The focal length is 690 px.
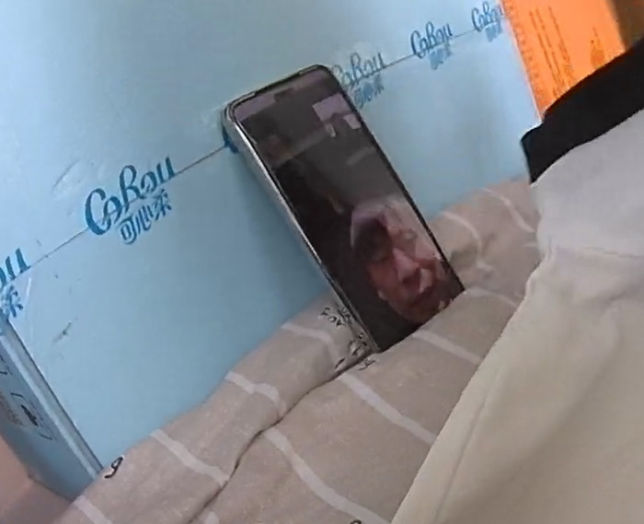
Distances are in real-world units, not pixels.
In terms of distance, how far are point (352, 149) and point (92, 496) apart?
0.723ft

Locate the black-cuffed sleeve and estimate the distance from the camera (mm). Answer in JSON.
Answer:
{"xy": [641, 145], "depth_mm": 238}

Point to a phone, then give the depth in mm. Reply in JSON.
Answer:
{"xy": [356, 218], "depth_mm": 362}

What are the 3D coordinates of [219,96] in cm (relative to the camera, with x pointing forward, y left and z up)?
(34.8, 5.3, 8.7)

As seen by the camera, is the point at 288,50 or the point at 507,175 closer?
the point at 288,50

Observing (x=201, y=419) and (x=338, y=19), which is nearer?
(x=201, y=419)

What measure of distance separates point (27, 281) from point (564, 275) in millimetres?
222

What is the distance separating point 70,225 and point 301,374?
0.129 meters

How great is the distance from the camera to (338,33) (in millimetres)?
408

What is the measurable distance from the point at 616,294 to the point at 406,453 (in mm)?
108

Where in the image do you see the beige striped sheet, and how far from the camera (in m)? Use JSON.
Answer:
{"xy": [292, 421], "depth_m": 0.299}

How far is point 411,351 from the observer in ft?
1.065

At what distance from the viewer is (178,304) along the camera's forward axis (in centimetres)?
32.2

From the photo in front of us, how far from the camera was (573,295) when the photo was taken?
0.258 meters

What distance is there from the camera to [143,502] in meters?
0.274

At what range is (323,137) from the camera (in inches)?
14.37

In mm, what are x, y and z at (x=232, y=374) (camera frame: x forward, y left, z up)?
(330, 44, -54)

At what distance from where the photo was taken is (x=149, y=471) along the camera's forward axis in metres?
0.286

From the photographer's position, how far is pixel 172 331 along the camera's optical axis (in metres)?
0.320

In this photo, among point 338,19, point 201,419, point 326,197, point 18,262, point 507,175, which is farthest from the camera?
point 507,175
